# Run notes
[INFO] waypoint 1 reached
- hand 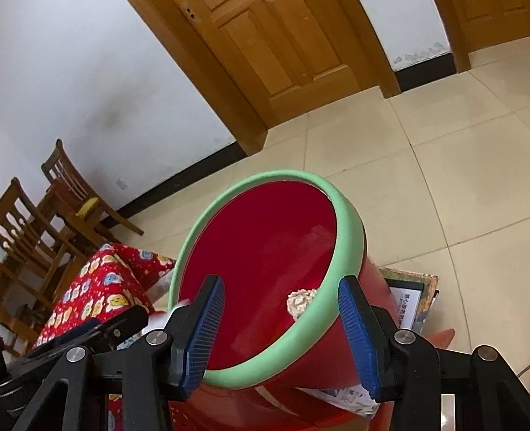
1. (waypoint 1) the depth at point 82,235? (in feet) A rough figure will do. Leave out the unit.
5
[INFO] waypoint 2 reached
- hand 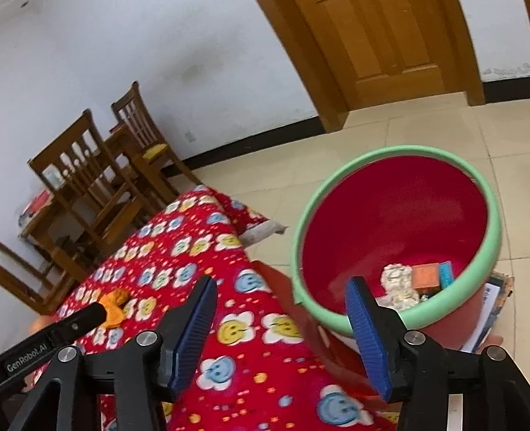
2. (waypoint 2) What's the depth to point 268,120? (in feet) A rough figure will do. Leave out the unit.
6
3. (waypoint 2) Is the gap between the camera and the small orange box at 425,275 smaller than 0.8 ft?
no
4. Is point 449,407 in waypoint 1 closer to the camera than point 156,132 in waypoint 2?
yes
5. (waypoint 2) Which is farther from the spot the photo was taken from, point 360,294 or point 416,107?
point 416,107
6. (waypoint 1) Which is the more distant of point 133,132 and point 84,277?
point 133,132
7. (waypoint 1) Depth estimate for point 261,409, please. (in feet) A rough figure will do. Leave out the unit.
1
